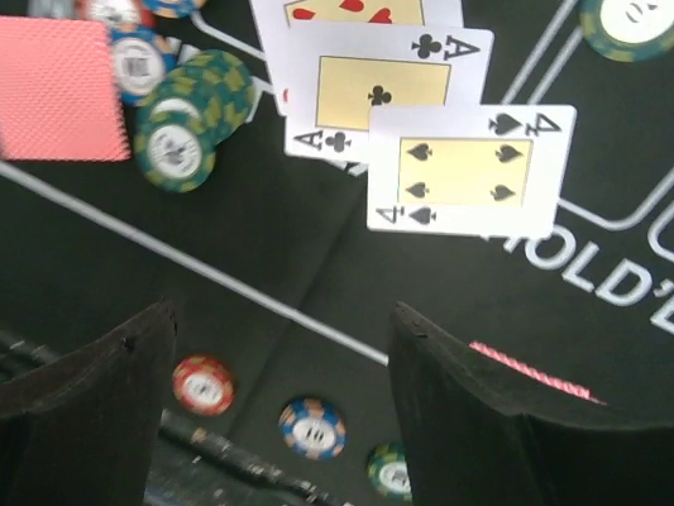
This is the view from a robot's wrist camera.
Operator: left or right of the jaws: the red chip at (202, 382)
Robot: left
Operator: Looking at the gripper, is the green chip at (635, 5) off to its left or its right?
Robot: right
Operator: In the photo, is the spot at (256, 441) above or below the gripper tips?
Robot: below
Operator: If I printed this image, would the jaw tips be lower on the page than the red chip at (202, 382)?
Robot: no
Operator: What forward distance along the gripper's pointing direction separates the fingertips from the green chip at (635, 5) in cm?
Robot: 11.2
